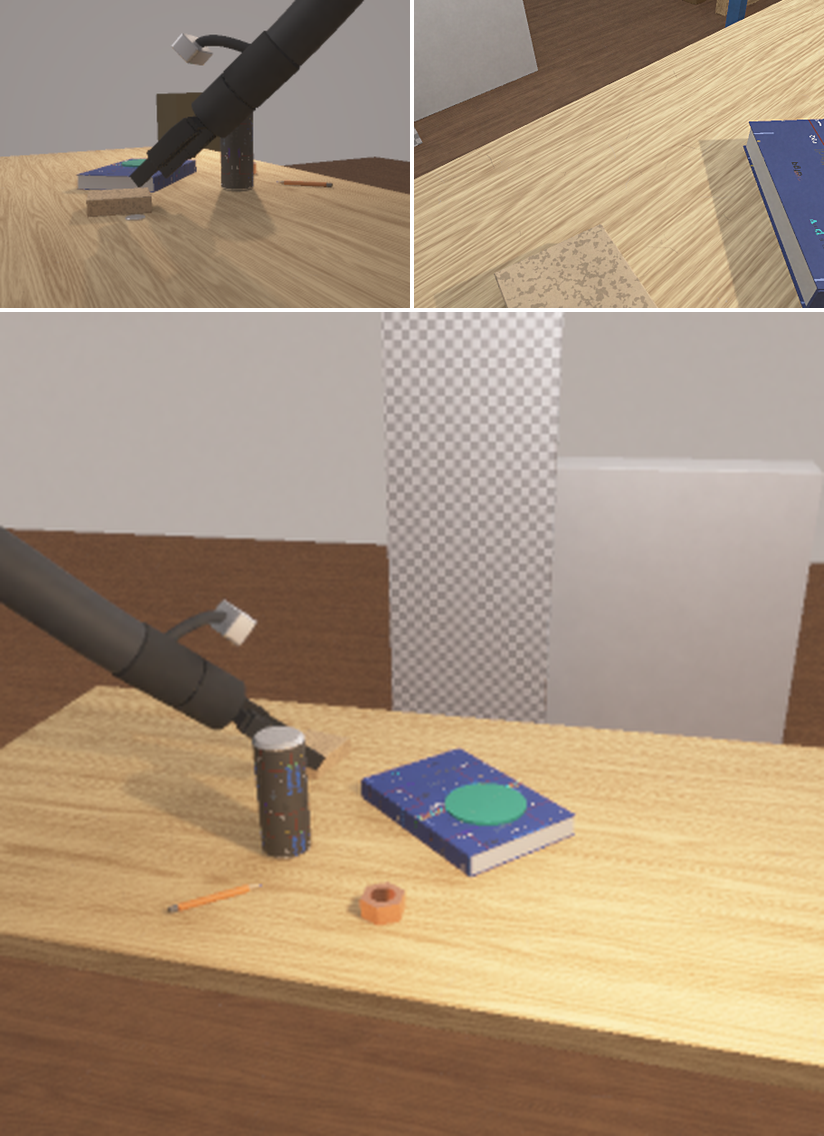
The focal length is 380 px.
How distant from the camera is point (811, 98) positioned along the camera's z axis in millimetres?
356

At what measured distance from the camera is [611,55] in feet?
6.75

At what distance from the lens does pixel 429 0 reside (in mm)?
1503

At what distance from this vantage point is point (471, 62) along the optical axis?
1718 mm

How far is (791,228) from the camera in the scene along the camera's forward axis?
8.68 inches

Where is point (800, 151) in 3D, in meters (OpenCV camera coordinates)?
(0.128, -0.002, 0.262)

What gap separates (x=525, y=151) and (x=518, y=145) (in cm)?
1.1

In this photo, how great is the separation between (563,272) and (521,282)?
0.02 metres

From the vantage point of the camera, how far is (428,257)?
0.799 ft

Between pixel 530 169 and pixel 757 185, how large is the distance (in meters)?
0.17

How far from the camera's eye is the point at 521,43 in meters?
1.83

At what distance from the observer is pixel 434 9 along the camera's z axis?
60.13 inches

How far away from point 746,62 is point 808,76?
0.212 ft

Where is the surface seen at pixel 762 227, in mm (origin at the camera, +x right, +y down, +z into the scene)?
(95, 49, 245)

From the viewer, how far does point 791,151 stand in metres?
0.26

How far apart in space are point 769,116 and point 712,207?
12.5 centimetres

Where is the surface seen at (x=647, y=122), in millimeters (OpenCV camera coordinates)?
(25, -27, 339)
